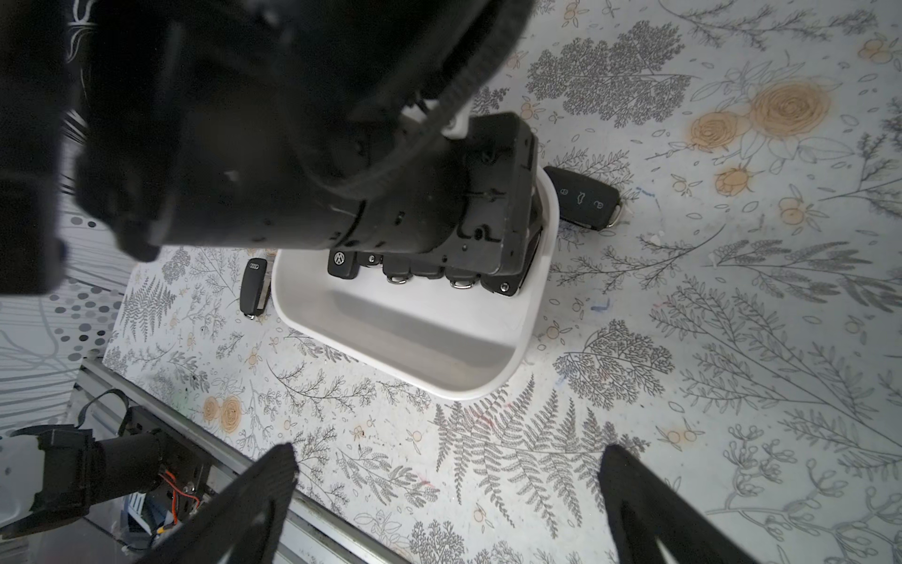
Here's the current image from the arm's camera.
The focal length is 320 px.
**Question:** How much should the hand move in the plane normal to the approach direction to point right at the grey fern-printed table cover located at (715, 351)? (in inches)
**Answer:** Shift 6.8 inches right and 1.6 inches down.

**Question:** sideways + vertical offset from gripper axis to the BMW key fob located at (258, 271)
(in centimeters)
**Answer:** Go 22.8 centimeters left and 7.1 centimeters down.

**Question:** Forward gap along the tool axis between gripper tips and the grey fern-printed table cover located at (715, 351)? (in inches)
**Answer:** Close to 4.1 inches.

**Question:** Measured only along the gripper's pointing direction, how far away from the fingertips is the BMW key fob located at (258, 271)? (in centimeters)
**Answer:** 28.1 centimeters or so.

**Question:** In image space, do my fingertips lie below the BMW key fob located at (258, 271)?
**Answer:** Yes.

